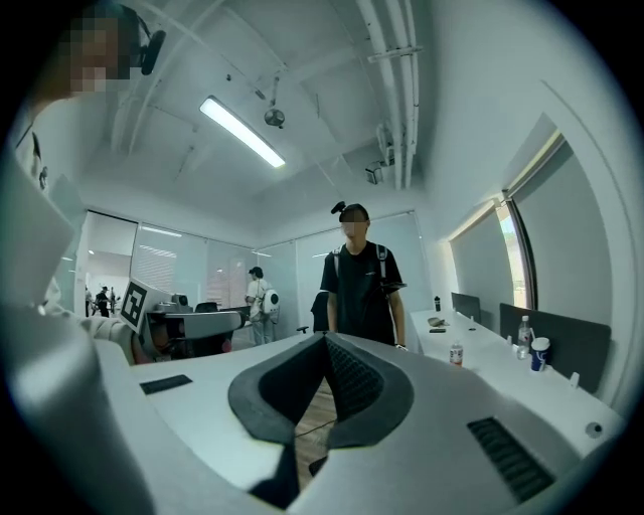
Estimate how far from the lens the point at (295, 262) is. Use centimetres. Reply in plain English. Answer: From where the picture was taken, the point at (295, 262) is about 297.9 centimetres away.
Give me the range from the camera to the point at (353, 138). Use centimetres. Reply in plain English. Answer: From the viewpoint of this photo, the point at (353, 138) is 214.8 centimetres away.
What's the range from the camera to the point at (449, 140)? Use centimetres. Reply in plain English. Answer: The point at (449, 140) appears at a camera distance of 96.1 centimetres.
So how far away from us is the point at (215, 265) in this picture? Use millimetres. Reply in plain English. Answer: The depth of the point at (215, 265) is 2465 millimetres.
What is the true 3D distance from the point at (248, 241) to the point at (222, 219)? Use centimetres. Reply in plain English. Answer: The segment joining the point at (248, 241) and the point at (222, 219) has a length of 73.8 centimetres.
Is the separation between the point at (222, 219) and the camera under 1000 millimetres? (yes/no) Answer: No
